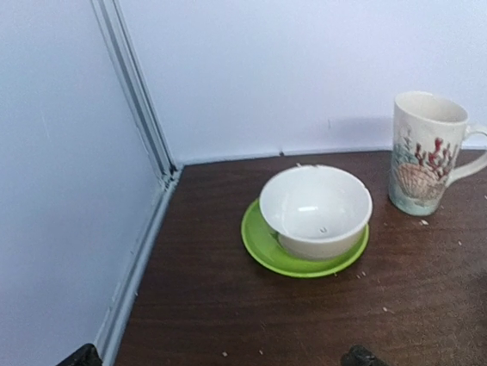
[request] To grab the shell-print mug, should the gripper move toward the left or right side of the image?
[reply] right
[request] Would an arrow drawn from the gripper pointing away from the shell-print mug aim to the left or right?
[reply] left
